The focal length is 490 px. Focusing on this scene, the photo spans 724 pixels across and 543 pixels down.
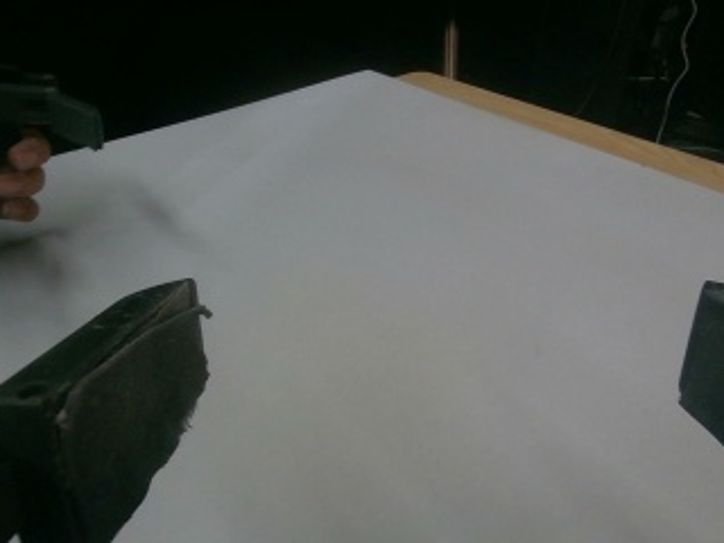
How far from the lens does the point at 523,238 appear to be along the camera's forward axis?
34.6cm

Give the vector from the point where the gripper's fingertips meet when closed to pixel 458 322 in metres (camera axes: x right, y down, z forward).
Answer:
(0.042, 0.024, 0.177)

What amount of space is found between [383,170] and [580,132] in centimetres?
23.4

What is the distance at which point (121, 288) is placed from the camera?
33.5 centimetres

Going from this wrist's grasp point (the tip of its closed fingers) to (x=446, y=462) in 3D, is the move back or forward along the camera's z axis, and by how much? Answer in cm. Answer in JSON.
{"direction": "forward", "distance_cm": 10.9}

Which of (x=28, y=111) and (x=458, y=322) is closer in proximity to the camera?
(x=458, y=322)

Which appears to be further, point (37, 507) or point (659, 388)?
point (659, 388)

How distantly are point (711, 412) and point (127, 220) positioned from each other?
1.347ft

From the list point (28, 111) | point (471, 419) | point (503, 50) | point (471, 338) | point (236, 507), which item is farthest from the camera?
point (503, 50)

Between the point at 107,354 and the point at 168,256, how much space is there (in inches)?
12.36

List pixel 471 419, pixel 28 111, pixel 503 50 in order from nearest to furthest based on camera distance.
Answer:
pixel 471 419 → pixel 28 111 → pixel 503 50

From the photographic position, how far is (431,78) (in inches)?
27.03

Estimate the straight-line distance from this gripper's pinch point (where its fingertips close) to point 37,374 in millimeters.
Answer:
74

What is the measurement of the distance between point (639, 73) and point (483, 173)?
149.3cm

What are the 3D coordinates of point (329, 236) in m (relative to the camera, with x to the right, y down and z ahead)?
(-0.024, -0.026, 0.367)

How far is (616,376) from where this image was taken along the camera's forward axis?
0.248 meters

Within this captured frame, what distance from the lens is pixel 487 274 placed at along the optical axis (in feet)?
1.046

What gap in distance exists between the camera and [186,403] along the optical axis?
0.274 feet

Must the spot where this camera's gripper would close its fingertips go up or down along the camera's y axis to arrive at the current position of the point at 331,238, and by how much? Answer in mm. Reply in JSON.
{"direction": "up", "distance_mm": 31}

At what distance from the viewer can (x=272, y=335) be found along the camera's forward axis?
0.957 feet

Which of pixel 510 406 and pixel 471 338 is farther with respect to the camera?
pixel 471 338

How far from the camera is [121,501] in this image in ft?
0.217

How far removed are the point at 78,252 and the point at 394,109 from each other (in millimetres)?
346

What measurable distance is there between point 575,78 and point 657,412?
1.589 m

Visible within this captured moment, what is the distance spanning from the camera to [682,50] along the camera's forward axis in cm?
153.5

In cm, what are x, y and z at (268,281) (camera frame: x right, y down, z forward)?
(-6.2, 0.7, 33.0)

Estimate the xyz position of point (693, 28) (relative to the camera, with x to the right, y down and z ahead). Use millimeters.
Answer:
(1073, -788, 1517)
